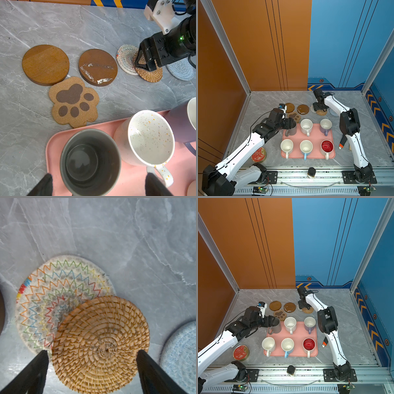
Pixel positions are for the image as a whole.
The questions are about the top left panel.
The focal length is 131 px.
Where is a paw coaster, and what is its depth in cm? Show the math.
Location: (74, 102)
Edges: (52, 106), (98, 96)
Size in pixels = sqrt((98 - 52)^2 + (106 - 96)^2) = 47 px
True size ≈ 11.1 cm
Distance = focal length * true size / size in pixels = 131 * 11.1 / 47 = 30.9 cm
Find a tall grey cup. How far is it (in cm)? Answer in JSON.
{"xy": [89, 163], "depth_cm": 27.0}
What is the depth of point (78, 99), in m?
0.318
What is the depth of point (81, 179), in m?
0.254
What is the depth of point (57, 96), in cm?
30.7
